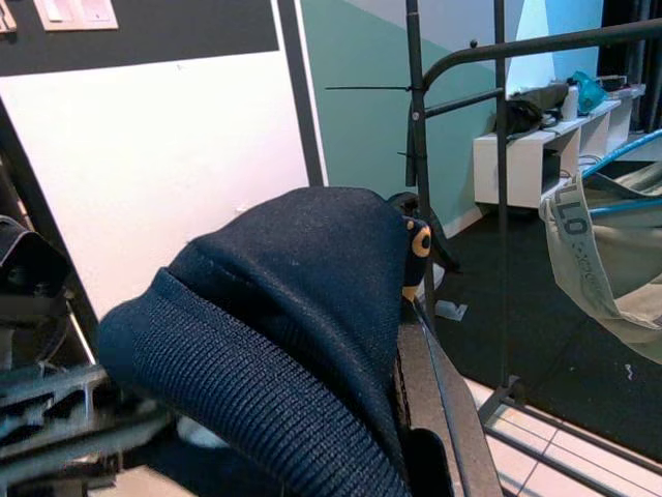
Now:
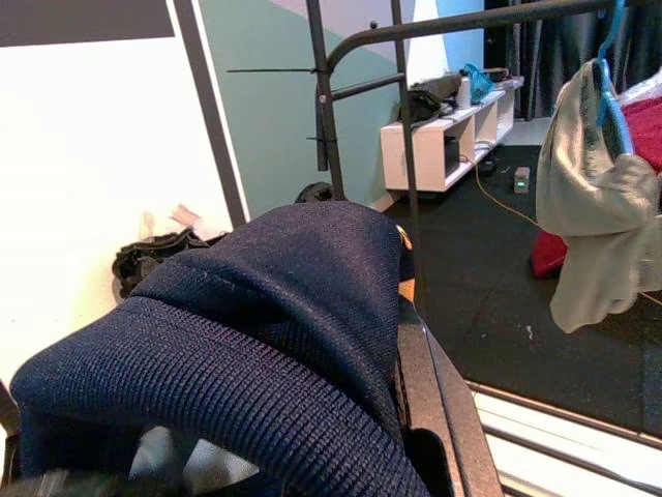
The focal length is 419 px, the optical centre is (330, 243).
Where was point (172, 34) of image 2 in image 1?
[276, 48]
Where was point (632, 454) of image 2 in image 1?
out of view
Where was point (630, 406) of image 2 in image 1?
out of view
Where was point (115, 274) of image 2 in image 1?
hidden
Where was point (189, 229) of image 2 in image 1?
hidden
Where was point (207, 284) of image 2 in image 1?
on the gripper
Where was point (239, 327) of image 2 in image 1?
on the gripper
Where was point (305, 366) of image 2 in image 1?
on the gripper
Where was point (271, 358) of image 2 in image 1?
on the gripper
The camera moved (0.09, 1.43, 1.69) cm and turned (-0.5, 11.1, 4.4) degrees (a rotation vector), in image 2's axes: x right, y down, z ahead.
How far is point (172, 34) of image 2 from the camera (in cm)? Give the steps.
In image 1: (276, 48)
Lens distortion: small
Corrected for the turn = (276, 48) rotated by (0.5, -11.1, -4.4) degrees = (174, 42)
Shift in y = 42 - 34 = 8 px, too small to triangulate
Estimated depth: about 114.9 cm
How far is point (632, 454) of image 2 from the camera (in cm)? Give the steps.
In image 1: out of view, so can't triangulate
Estimated depth: about 86.1 cm
